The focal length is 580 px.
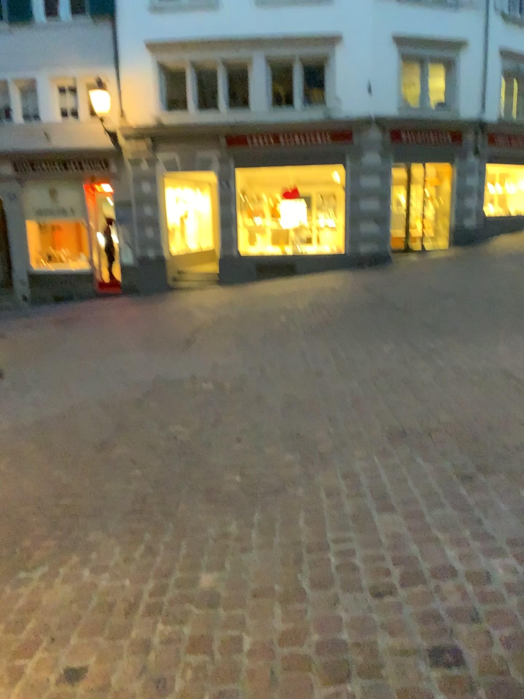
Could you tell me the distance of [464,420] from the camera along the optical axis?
347cm

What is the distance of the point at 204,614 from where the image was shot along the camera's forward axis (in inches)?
80.0

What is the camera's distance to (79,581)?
2.35m

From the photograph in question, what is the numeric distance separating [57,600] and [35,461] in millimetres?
1770

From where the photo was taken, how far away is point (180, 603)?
2117 millimetres

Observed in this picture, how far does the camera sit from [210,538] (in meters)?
2.55

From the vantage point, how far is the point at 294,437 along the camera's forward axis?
3617mm

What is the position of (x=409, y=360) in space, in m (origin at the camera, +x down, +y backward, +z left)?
(0.16, -4.98, -1.28)

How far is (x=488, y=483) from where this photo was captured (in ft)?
8.66

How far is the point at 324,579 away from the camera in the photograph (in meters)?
2.12

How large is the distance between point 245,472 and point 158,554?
0.82 metres

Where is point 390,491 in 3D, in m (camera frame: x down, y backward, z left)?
(0.70, -2.70, -0.61)

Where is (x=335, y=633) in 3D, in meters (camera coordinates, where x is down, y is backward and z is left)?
(0.92, -1.83, -0.24)

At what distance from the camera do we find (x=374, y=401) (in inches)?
160

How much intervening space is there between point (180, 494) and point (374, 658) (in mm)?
1538

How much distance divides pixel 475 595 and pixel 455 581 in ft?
0.30

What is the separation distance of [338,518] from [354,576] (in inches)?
17.1
